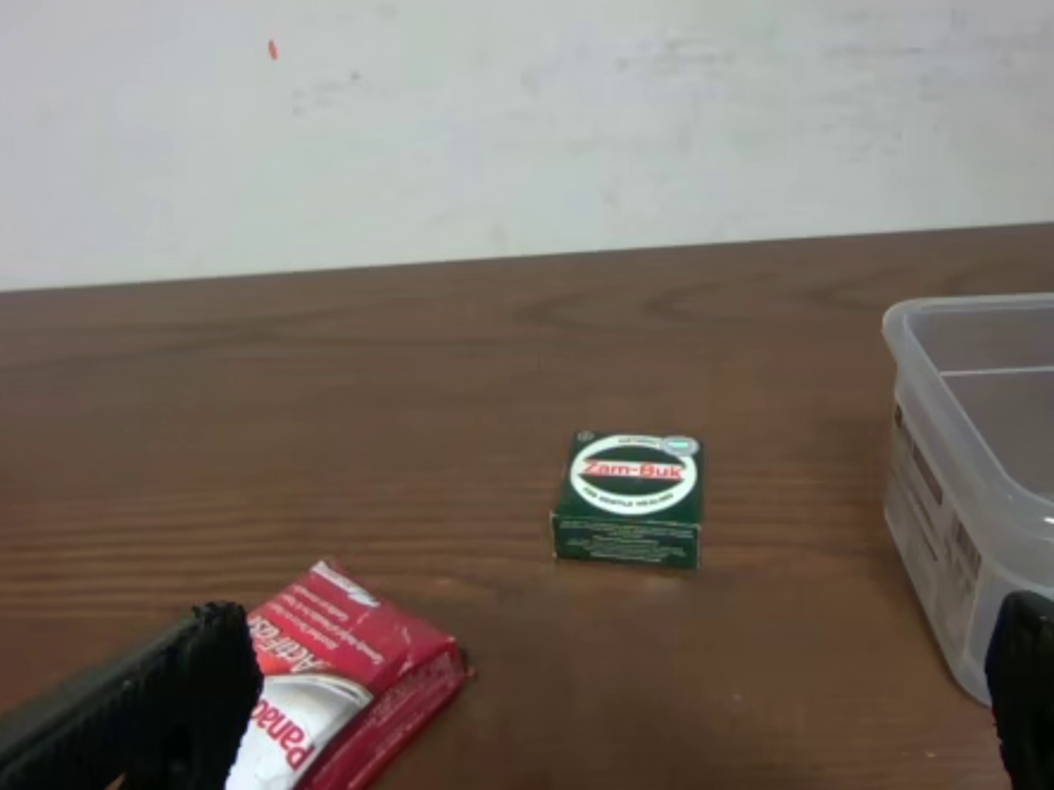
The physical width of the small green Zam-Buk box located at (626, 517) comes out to 58 millimetres.
